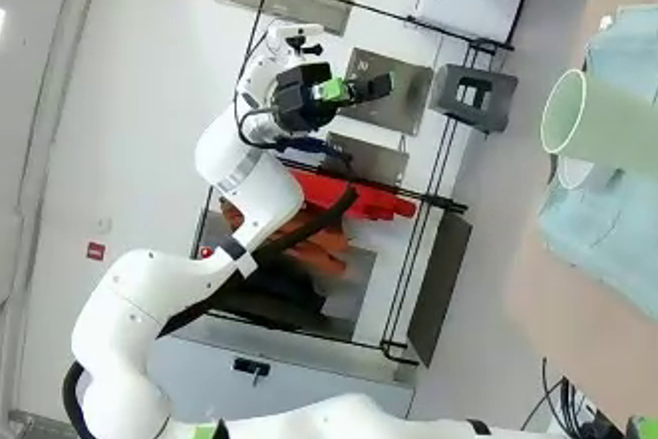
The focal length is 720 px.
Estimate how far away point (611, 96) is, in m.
0.661
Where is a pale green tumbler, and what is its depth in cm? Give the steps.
Pixel: (597, 122)
Edges: (616, 168), (634, 97)
Apparent size = sqrt((634 - 616)^2 + (168 - 97)^2) = 73 px
Real size ≈ 7.2 cm
Depth = focal length * real size / apparent size = 720 * 7.2 / 73 = 71.0 cm
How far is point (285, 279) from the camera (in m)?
4.270
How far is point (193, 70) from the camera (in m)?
4.405
